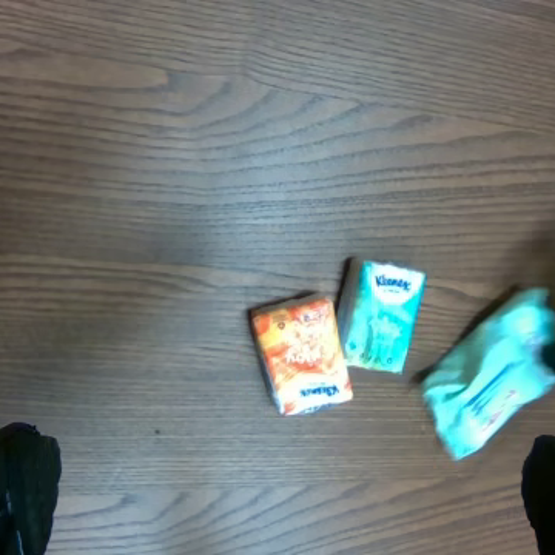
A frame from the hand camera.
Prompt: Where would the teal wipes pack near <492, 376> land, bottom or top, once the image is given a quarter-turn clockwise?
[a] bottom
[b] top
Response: a

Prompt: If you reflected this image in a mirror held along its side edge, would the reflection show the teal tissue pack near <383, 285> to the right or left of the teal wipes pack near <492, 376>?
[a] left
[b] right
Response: b

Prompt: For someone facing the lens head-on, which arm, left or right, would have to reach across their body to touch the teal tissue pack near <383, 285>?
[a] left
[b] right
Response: b

